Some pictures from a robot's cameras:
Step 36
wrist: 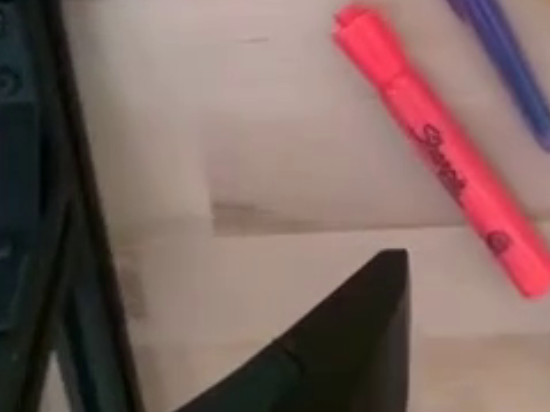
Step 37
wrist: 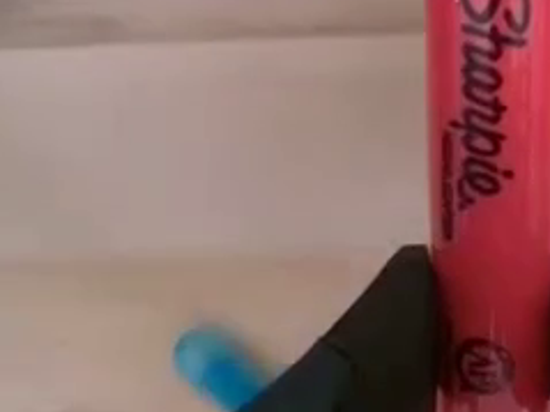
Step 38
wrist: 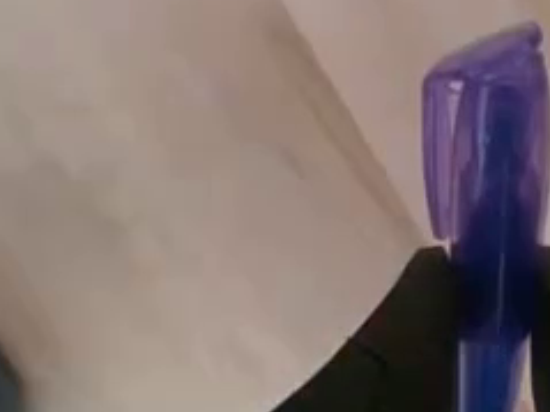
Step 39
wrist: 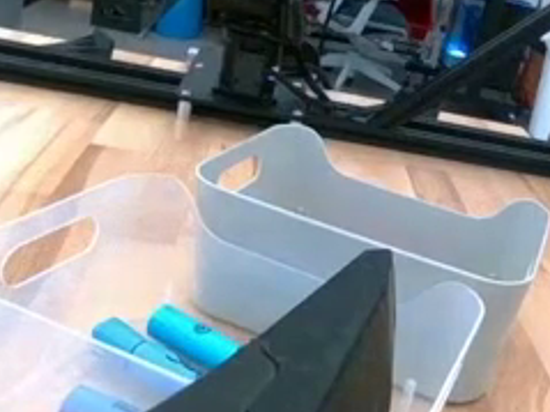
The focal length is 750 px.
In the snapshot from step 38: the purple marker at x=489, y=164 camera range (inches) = 3.3
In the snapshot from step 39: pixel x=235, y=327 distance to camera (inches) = 16.8
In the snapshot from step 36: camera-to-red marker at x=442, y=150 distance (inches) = 10.1
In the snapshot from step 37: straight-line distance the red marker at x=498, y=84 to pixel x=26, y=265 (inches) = 5.0
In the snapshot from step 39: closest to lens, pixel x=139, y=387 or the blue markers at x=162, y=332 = pixel x=139, y=387
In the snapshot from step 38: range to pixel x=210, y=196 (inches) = 7.3
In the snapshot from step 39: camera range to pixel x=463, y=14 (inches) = 141.6
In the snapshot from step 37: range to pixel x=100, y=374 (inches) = 7.4
